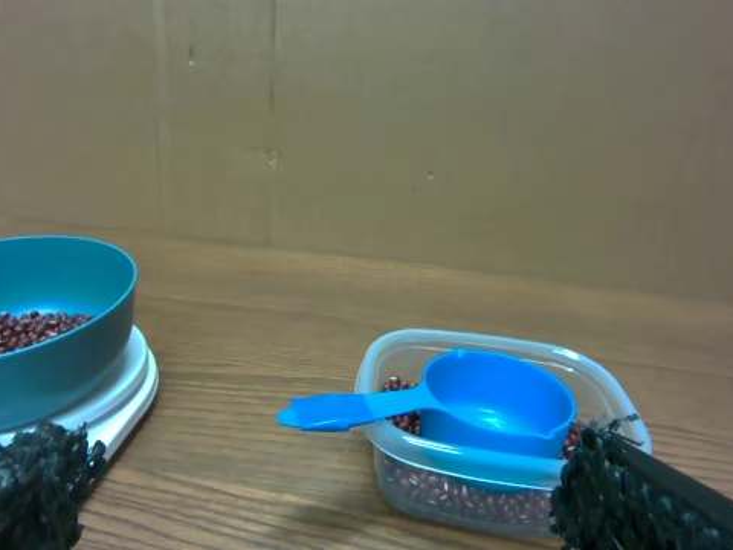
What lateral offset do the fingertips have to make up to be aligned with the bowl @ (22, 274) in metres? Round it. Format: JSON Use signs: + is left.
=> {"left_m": 0.24}
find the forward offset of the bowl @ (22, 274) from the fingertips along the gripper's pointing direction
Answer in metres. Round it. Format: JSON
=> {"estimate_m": 0.27}
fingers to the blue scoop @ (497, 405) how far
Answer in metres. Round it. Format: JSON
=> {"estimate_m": 0.25}
